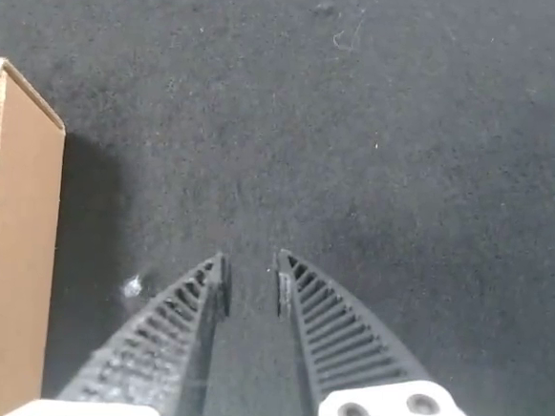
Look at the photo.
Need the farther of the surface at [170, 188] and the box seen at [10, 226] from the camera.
the surface at [170, 188]
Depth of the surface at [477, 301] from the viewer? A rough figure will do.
Around 18 cm.
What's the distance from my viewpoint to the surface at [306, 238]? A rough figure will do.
Close to 19 cm.
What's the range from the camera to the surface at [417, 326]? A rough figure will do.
That's 17 cm.
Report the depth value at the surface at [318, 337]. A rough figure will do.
Depth: 10 cm.
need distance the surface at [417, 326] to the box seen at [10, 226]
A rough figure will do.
Close to 16 cm.
